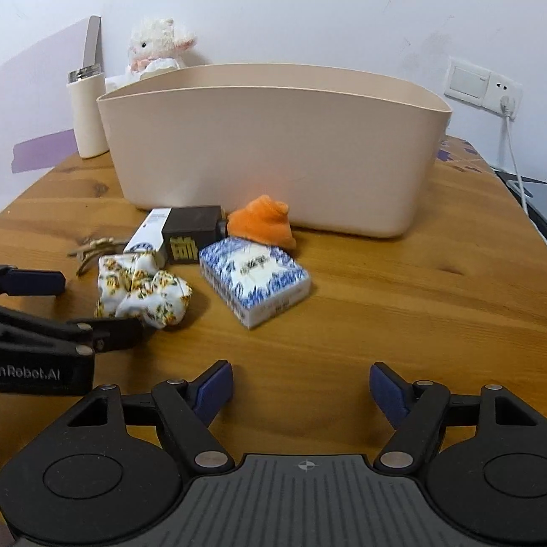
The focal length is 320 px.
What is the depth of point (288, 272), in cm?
18.8
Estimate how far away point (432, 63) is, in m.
0.447
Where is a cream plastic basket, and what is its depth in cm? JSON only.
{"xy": [344, 145], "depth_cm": 18.8}
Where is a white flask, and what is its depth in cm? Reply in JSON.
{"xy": [87, 82], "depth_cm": 29.2}
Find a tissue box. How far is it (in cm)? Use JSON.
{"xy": [257, 280], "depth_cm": 18.2}
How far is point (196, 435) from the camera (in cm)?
6.6
